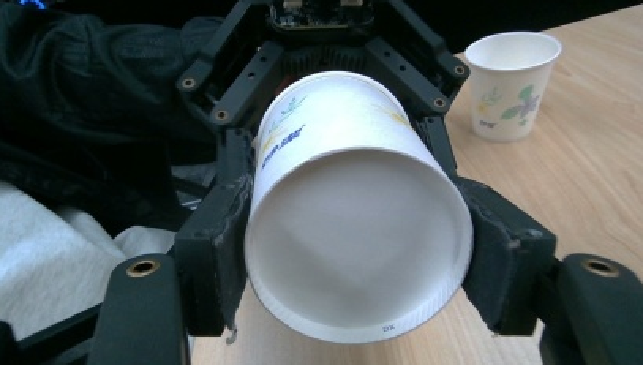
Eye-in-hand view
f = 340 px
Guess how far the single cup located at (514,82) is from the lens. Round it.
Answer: ~28cm.
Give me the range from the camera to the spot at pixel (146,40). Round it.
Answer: ~26cm.
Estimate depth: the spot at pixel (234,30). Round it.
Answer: ~16cm.
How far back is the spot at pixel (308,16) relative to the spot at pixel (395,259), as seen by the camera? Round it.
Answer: ~8cm.
